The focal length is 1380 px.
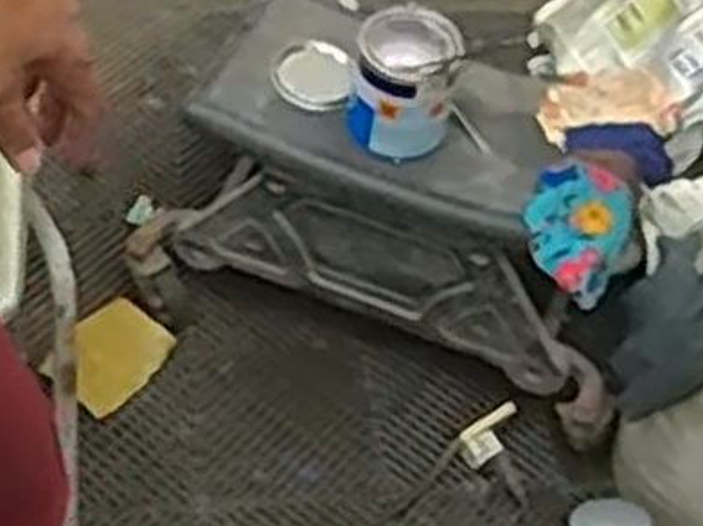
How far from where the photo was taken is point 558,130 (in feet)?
4.722

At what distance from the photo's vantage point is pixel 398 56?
136.1 centimetres

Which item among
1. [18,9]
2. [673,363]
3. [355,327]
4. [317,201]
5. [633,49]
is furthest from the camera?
[633,49]

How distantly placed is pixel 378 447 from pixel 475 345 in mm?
169

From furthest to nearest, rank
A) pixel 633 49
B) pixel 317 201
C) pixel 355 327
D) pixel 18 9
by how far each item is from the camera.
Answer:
pixel 633 49, pixel 355 327, pixel 317 201, pixel 18 9

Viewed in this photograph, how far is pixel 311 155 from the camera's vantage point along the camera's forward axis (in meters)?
1.423

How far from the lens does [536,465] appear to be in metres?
1.547

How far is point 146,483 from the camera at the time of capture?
1.499m

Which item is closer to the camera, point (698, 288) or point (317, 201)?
point (698, 288)

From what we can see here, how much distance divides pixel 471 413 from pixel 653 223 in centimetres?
34.9

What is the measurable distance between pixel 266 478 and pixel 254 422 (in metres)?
0.075

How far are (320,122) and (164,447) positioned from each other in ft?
1.337

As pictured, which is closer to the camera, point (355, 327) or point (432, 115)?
point (432, 115)

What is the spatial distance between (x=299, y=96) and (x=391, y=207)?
155 mm

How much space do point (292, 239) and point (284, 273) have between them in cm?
5.4

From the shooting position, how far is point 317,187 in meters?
1.438

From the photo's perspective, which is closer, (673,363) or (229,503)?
(673,363)

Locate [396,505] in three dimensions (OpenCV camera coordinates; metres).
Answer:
(0.049, 0.265, 1.512)

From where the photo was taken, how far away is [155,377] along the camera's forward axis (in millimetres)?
1574

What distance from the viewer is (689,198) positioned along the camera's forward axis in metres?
1.765

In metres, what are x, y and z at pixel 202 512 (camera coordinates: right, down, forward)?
(-0.160, 0.268, 1.481)

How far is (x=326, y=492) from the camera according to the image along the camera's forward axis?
1517 millimetres

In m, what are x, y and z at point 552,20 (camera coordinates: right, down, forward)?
(0.285, -0.344, 1.955)
